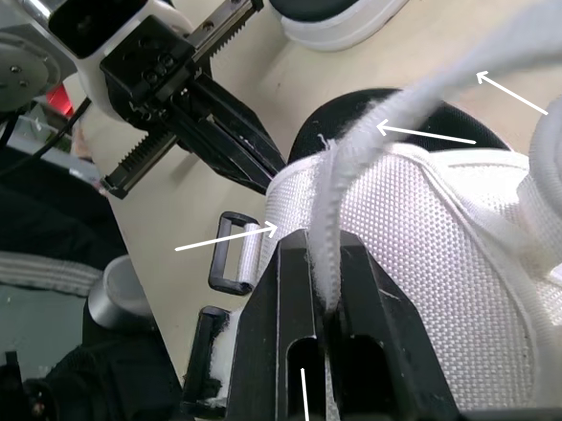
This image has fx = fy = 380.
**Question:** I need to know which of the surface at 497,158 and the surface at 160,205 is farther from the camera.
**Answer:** The surface at 160,205.

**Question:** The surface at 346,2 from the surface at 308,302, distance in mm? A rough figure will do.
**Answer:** 171 mm.

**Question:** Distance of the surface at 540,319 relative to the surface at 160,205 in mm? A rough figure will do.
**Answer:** 227 mm.

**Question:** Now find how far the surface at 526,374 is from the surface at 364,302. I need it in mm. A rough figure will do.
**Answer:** 51 mm.

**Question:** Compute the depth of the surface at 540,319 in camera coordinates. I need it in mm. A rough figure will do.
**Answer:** 87 mm.

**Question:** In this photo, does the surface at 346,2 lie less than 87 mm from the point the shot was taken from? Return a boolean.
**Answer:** False

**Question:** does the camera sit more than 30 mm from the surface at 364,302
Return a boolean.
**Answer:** True

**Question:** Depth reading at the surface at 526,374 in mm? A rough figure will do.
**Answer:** 83 mm.

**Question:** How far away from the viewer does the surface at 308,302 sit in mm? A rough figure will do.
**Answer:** 64 mm.

